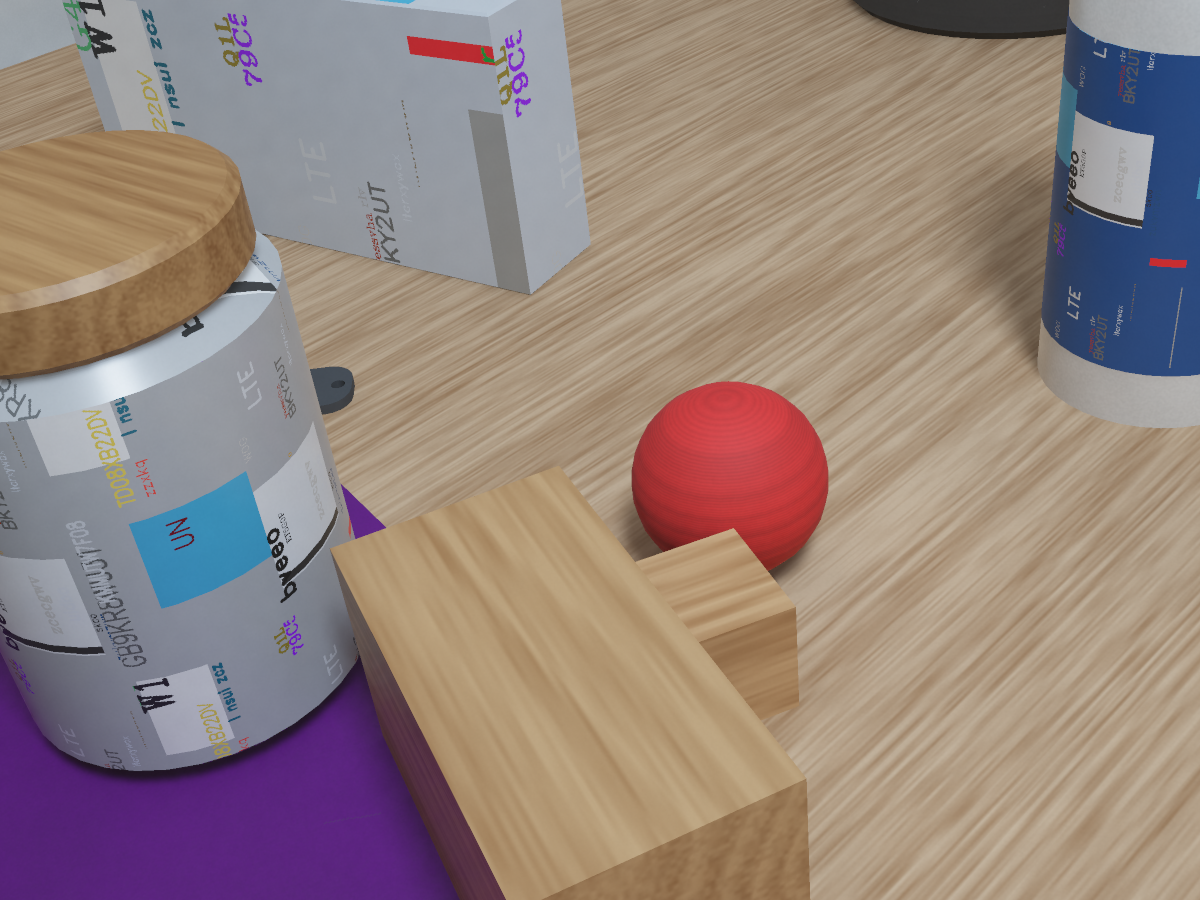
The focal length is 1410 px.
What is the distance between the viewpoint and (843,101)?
0.52m

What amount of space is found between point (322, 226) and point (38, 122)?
0.20m

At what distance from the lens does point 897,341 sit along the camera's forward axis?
385mm

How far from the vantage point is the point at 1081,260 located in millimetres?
330

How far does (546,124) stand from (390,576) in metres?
0.20

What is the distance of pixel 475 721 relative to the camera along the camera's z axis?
219 millimetres

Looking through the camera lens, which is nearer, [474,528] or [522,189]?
[474,528]

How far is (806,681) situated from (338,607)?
96 mm

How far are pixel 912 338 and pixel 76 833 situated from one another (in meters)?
0.24

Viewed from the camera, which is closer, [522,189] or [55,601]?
[55,601]

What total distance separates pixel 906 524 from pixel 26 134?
1.397 ft

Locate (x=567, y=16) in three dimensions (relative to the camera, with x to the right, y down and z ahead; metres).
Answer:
(-0.014, -0.192, 0.627)

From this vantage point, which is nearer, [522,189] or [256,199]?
[522,189]

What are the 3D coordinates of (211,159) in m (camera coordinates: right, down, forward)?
(-0.070, -0.053, 0.256)

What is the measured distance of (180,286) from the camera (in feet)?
0.76

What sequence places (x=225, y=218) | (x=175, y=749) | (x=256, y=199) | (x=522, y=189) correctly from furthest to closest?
(x=256, y=199)
(x=522, y=189)
(x=175, y=749)
(x=225, y=218)

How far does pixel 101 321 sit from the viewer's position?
0.23 metres

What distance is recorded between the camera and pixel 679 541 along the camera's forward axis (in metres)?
0.29

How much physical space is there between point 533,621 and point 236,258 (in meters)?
0.08

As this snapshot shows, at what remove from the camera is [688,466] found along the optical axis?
290mm

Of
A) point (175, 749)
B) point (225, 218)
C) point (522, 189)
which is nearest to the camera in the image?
point (225, 218)

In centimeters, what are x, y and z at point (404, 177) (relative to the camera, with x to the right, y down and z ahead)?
(-5.9, -8.2, 42.7)

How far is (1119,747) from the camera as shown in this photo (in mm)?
265
